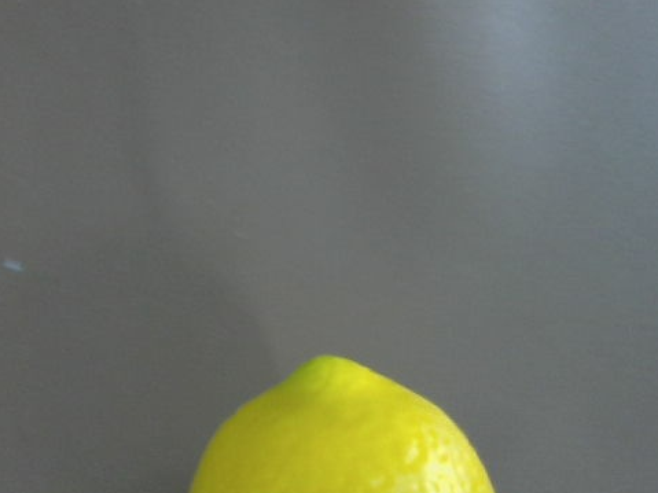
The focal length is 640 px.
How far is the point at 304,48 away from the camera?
0.21 metres

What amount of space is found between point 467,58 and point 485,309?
0.285 ft

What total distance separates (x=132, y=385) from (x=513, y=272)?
12.9 centimetres

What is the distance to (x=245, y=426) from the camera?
0.421 feet

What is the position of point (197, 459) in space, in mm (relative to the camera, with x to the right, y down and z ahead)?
(-40, 64, 191)

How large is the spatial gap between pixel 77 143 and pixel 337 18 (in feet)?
0.31

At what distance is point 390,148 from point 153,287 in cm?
8.9

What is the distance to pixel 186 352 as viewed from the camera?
0.19 m

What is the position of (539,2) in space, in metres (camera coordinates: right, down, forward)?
(0.075, -0.088, 0.232)

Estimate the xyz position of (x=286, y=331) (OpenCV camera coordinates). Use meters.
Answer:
(-0.013, 0.027, 0.200)

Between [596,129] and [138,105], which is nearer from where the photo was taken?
[138,105]

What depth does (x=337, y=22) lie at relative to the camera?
0.21 m

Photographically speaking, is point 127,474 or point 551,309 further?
point 551,309

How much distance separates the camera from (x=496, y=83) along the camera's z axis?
22.5cm

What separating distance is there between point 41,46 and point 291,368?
12.5cm

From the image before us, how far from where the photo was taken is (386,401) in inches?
5.06

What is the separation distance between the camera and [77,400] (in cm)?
18.5

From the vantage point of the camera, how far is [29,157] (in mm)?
186

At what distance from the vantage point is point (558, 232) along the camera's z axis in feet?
0.73

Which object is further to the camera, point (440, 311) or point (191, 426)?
point (440, 311)

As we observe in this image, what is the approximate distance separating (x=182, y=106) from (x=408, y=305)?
0.317ft
